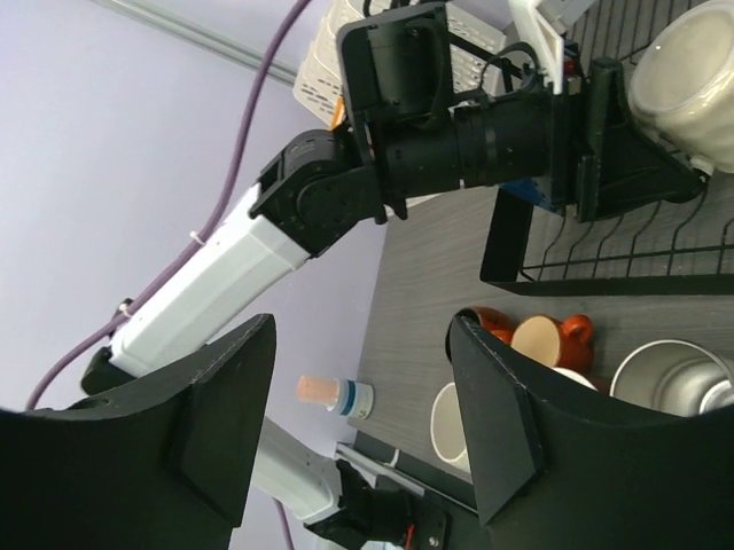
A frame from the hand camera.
Work out how far the surface at (91, 218) is from the camera's viewpoint. Report lengths in centimeters. A rough figure will do.
78 centimetres
Can you tell how far the surface at (530, 46) is from the camera, in centimeters? A rough figure will do.
27 centimetres
please estimate depth for the surface at (274, 133)
Report lengths in centimeters. A rough figure will do.
94 centimetres
The surface at (634, 114) or the surface at (69, 411): which one is nearer the camera?
the surface at (69, 411)
Please determine whether the surface at (327, 309) is closer to the camera than the surface at (435, 25). (yes/no)
no
What distance is there between the surface at (530, 46) and the surface at (91, 218), in centimeters? A rough figure will do.
78 centimetres
Roughly how far is the surface at (435, 25) from the surface at (634, 114) in the actual scene, in centimeters? A rough figure will do.
16 centimetres
how far apart the surface at (69, 411) and the surface at (274, 133)
Report lengths in centimeters. A rough figure will do.
94 centimetres
